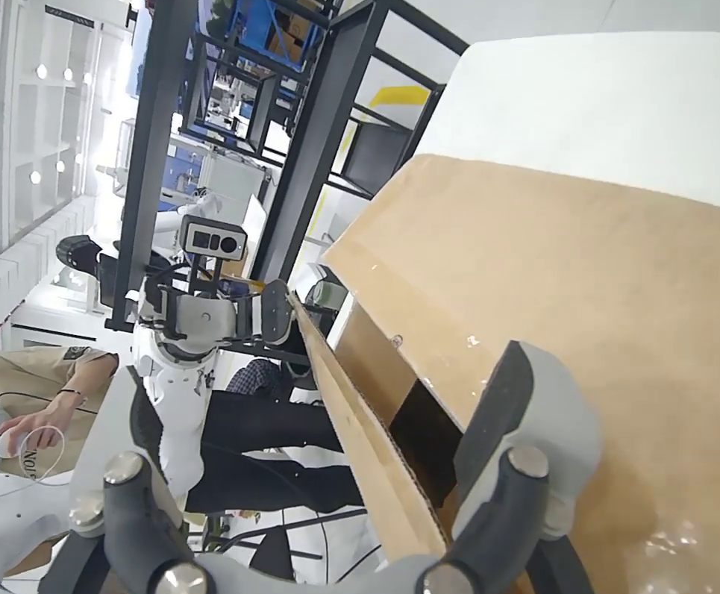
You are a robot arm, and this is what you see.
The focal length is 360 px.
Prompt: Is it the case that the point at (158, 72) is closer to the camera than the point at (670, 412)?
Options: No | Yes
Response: No

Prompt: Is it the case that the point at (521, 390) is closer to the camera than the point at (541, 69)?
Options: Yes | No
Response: Yes

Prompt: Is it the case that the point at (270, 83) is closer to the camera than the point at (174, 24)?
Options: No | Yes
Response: No

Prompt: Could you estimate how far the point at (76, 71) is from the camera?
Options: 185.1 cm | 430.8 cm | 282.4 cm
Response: 430.8 cm

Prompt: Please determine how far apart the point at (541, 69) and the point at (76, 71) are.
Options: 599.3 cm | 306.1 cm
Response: 599.3 cm

